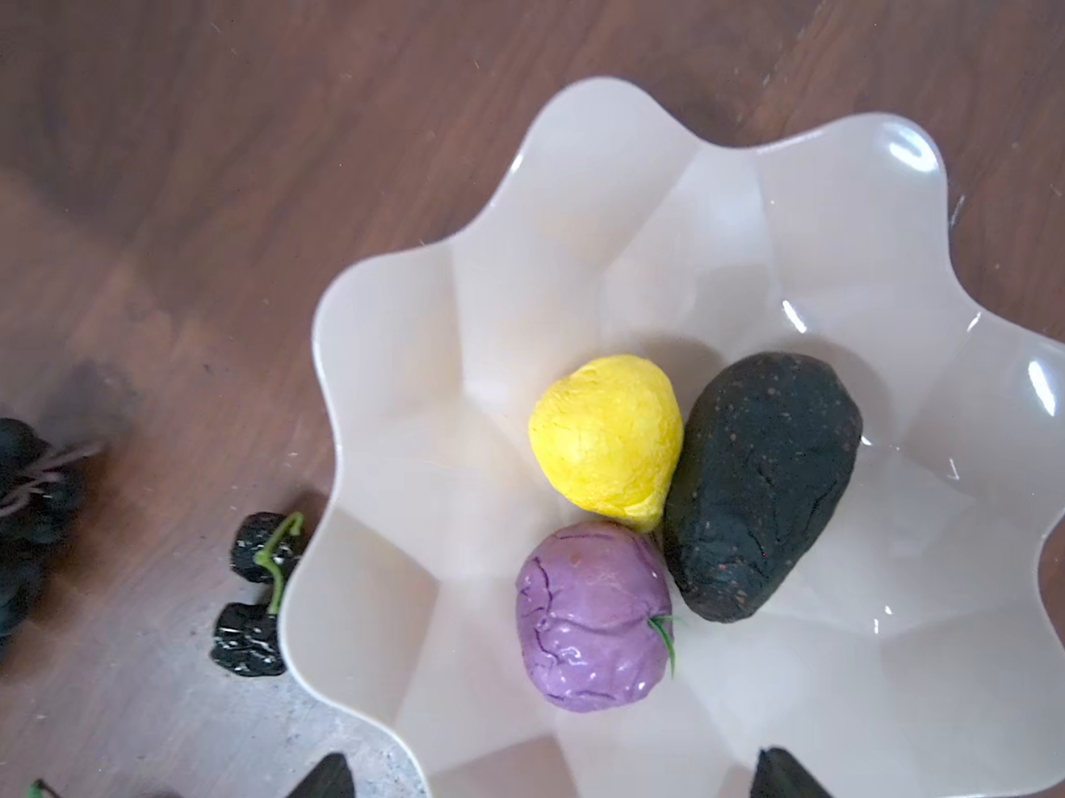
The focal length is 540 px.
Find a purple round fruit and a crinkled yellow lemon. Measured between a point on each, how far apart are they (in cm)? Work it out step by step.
Purple round fruit: pixel (593, 596), depth ≈ 17.2 cm
Crinkled yellow lemon: pixel (604, 428), depth ≈ 17.5 cm
Gap across the image ≈ 5.0 cm
Depth gap = 17.5 - 17.2 = 0.3 cm
Straight-line distance = √(gap across the image² + depth gap²) = √(5.0² + 0.3²) = 5.0 cm
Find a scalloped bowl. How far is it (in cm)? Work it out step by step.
Position in the image: (652, 244)
Edge pixels: (333, 486), (1037, 559)
Size in the image = √((1037 - 333)² + (559 - 486)²) = 708 px
Actual size ≈ 23.1 cm
Depth = focal length × actual size / size in the image = 540 × 23.1 / 708 = 17.6 cm
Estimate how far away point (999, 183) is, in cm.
23.2
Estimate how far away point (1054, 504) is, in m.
0.172
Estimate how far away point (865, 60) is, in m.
0.233
